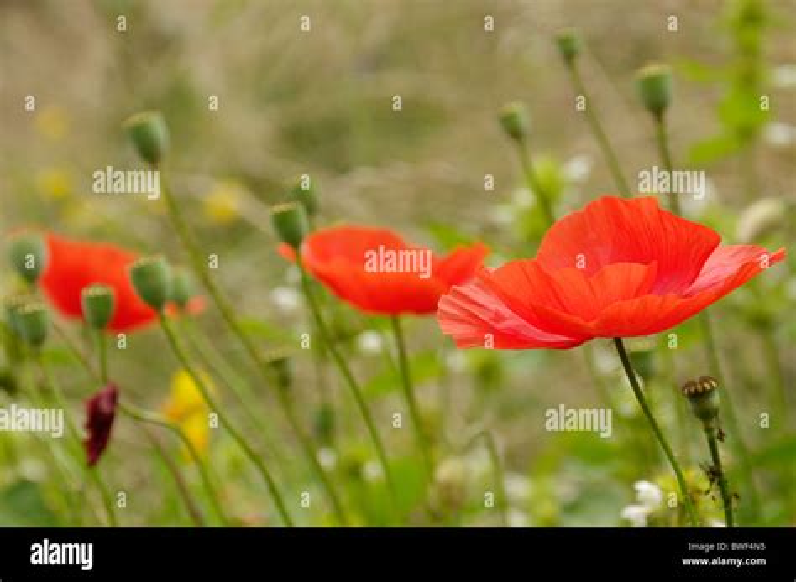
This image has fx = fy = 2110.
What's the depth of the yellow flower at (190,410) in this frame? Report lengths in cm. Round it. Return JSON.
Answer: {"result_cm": 69}
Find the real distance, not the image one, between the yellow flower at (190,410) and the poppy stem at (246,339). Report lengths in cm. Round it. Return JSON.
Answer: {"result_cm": 13}
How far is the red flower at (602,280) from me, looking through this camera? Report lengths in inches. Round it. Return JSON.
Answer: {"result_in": 17}
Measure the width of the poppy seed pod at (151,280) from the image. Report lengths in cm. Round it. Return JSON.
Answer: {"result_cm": 1}
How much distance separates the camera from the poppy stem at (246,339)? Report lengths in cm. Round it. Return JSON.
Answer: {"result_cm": 57}
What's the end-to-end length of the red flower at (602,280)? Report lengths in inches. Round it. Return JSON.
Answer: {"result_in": 3}
